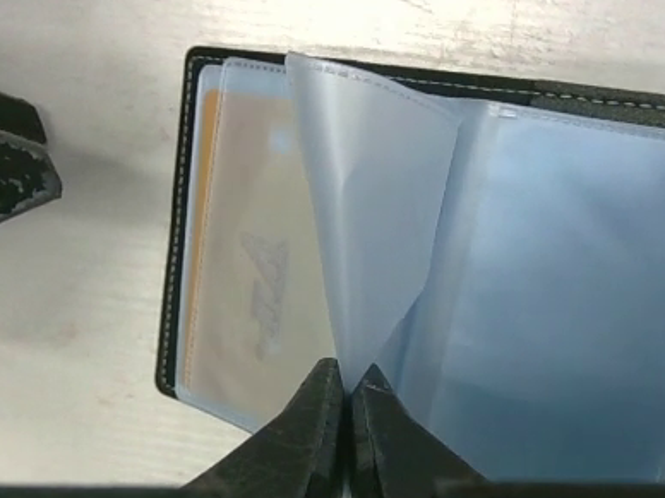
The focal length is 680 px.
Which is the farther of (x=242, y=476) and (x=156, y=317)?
(x=156, y=317)

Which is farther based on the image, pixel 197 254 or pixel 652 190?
pixel 197 254

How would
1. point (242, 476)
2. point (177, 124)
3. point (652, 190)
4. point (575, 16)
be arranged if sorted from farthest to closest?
point (177, 124), point (575, 16), point (652, 190), point (242, 476)

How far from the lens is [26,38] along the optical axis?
0.210 metres

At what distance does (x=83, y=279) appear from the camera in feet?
0.707

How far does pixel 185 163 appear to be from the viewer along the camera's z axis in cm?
19.1

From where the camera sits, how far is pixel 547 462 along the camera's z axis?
14.3 cm

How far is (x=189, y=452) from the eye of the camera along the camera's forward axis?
21.4 centimetres

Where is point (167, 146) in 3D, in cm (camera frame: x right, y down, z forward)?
(-4.8, -3.0, 20.2)

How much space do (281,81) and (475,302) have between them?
7.0 cm

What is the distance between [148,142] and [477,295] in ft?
0.368

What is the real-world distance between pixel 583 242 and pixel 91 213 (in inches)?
5.78

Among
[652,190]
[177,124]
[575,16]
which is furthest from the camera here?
[177,124]

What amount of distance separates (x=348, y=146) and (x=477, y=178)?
28 millimetres

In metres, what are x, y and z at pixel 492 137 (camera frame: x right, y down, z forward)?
(0.033, -0.023, 0.140)

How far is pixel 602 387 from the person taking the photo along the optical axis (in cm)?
13.8

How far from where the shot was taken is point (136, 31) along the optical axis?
20.1cm

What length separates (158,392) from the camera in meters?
0.214

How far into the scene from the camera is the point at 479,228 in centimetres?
14.2

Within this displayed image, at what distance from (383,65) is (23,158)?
9.1 cm

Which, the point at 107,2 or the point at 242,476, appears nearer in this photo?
the point at 242,476

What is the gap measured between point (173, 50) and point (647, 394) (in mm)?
154

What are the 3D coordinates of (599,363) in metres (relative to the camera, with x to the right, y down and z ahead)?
(0.056, 0.024, 0.138)
